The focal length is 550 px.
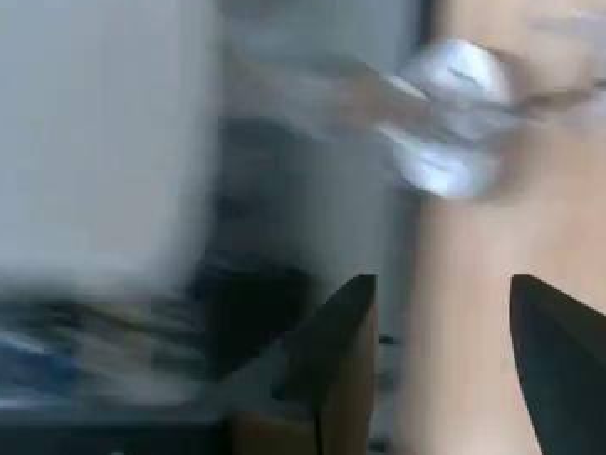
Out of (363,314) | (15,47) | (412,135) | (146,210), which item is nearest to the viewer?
(363,314)

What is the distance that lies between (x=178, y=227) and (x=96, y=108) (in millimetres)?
58

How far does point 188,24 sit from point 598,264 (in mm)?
275

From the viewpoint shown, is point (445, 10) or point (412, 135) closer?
point (412, 135)

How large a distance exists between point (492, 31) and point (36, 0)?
0.337m

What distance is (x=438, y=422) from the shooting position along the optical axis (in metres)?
0.470

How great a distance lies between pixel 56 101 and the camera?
22.6cm

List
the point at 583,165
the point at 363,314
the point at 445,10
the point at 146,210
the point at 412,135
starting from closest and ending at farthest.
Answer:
the point at 363,314 < the point at 146,210 < the point at 583,165 < the point at 412,135 < the point at 445,10

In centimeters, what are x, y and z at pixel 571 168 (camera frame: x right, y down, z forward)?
(18.3, -4.0, 34.6)

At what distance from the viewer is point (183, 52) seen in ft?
0.749

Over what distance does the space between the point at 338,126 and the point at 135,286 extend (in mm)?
174

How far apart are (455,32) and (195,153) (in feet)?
1.061

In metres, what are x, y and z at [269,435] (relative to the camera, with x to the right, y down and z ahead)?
(-0.003, 0.017, 0.046)

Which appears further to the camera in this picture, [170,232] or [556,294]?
[170,232]

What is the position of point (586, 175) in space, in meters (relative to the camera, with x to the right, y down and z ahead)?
(0.187, -0.034, 0.334)

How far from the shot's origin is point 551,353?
0.080 metres

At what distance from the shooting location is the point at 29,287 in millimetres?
261

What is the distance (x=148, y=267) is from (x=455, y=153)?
0.812ft

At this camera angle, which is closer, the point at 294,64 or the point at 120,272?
the point at 120,272

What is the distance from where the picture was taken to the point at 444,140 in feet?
1.321

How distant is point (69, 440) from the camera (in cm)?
3.9

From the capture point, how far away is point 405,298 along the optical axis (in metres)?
0.510

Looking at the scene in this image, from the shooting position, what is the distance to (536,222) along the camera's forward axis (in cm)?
37.4
